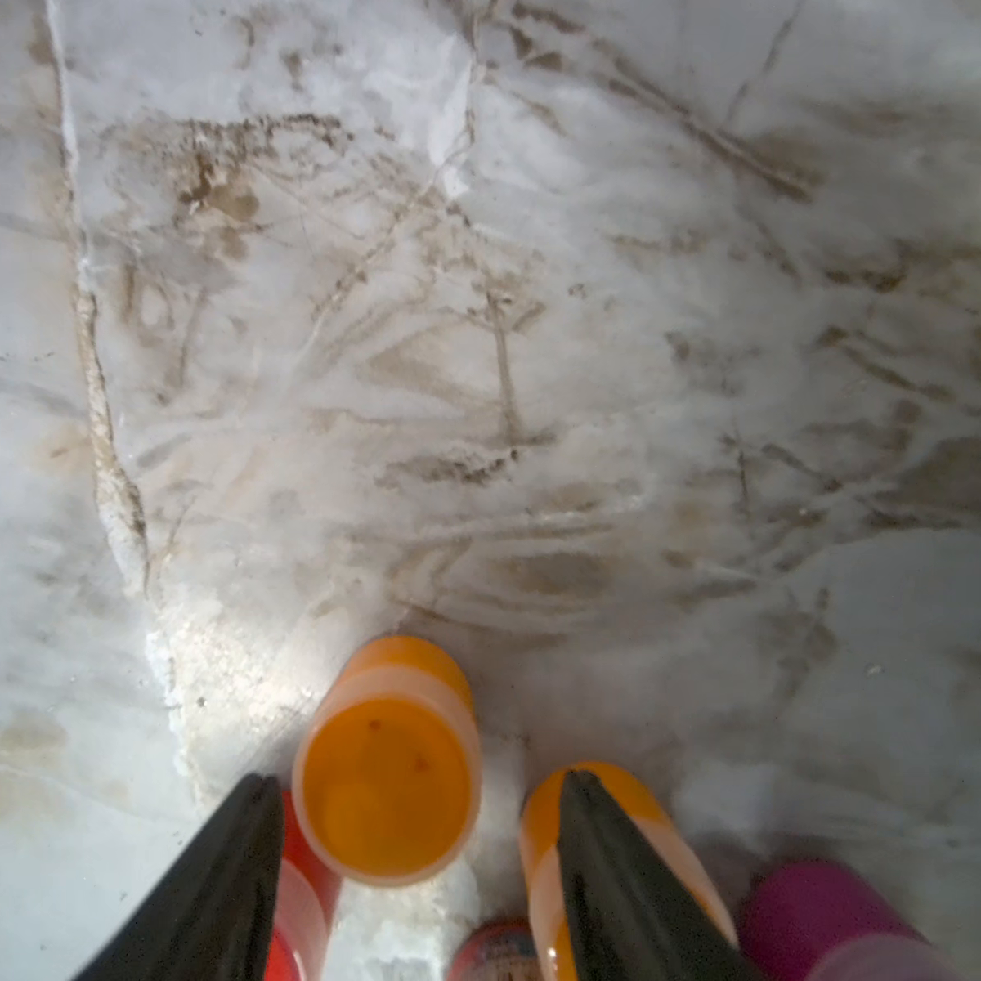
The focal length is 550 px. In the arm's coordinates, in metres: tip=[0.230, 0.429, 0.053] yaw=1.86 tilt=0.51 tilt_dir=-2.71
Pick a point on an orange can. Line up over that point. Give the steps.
Orange can: at (386, 799)
Where the gripper would land: (426, 788)
Offset right in the image ≈ -0.008 m
Offset up in the image ≈ -0.002 m
Image right, in the arm's axes = (cos(yaw), sin(yaw)) = (cos(1.86), sin(1.86)) = (-0.285, 0.958)
Image up, in the arm's axes = (-sin(yaw), cos(yaw)) = (-0.958, -0.285)
Move = offset right · image right + offset up · image up = -0.008 · (-0.285, 0.958) + (-0.002) · (-0.958, -0.285) = (0.004, -0.007) m
New position = tip + move = (0.230, 0.429) + (0.004, -0.007) = (0.234, 0.422) m
Distance to move = √(0.004² + (-0.007)²) = 0.008 m
Lined up already (within 0.02 m)? 0.008 < 0.02, so yes
